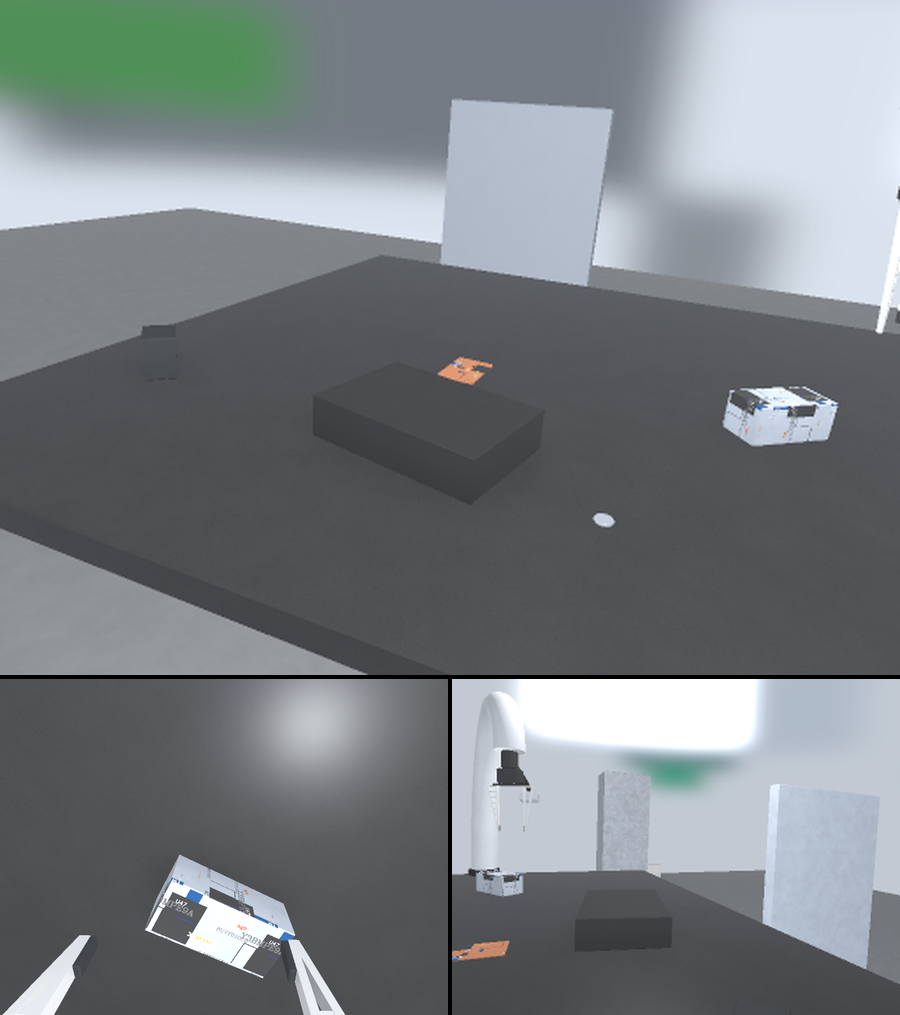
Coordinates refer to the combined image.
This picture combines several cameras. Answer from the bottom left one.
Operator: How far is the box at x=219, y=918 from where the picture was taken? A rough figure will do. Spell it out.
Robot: twenty-three centimetres
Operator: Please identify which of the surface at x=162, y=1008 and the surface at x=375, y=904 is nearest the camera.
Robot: the surface at x=375, y=904
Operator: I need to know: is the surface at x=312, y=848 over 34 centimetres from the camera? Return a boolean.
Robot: false
